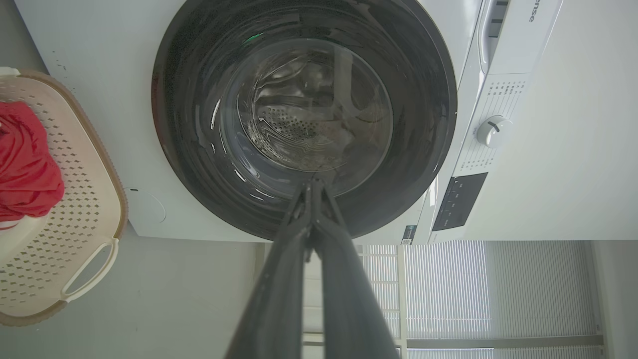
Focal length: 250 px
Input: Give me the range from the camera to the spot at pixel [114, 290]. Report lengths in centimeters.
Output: 59.2 cm
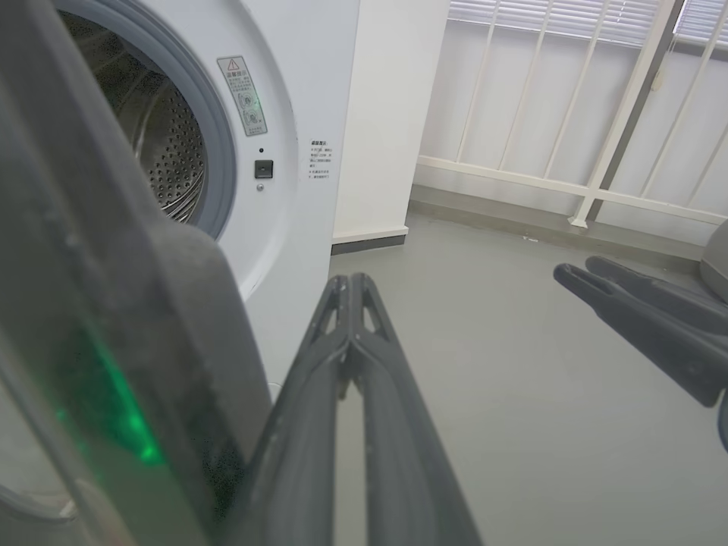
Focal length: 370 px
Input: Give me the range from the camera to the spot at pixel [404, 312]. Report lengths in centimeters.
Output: 104.5 cm
